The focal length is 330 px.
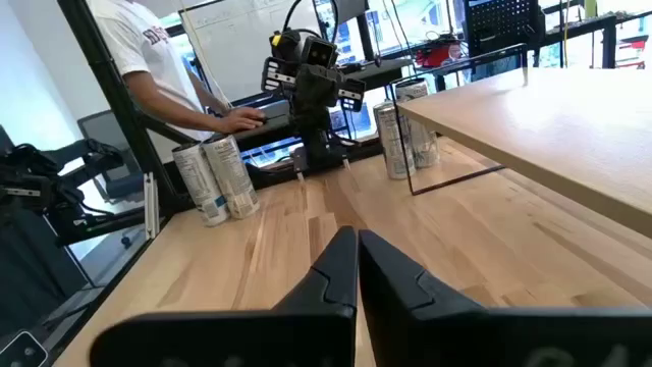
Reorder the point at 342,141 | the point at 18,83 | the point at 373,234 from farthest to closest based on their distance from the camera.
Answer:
the point at 18,83 → the point at 342,141 → the point at 373,234

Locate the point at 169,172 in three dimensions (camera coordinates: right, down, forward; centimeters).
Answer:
(-37.6, -2.3, 75.8)

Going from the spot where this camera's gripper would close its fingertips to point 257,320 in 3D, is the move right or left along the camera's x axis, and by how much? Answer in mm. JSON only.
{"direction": "left", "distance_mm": 18}

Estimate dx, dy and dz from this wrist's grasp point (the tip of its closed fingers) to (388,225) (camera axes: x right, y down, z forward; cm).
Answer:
(6.9, 4.2, 35.9)

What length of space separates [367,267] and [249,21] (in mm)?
3599

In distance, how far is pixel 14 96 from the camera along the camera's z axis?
8.289 ft

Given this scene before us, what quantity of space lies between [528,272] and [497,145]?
154 millimetres

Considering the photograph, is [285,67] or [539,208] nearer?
[539,208]

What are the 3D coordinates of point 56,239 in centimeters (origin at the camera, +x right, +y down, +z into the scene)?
(-65.3, 13.3, 77.3)

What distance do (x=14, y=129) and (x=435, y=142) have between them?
10.438 ft

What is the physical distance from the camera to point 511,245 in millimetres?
361

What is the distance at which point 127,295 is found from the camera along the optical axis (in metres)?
0.482

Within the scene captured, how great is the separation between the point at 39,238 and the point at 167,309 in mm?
2522

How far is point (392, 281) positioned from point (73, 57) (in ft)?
12.361

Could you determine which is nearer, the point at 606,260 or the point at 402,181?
the point at 606,260

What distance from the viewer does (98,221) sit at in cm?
80.0

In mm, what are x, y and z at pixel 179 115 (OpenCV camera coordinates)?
(-332, -146, 715)

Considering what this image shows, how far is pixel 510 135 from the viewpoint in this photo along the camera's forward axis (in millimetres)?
254

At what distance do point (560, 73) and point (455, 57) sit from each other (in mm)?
2450

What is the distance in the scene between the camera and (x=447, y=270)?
353 millimetres

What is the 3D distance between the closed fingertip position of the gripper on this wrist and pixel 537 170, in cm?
14.7

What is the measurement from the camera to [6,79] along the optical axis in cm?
249.8

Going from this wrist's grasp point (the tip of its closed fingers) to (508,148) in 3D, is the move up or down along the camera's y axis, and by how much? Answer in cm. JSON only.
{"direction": "up", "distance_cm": 4.3}

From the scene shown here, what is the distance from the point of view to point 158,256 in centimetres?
57.9

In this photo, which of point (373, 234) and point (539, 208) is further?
point (539, 208)

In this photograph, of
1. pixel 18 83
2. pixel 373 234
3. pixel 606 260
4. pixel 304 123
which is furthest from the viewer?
pixel 18 83

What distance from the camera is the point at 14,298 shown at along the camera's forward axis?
197.7 centimetres
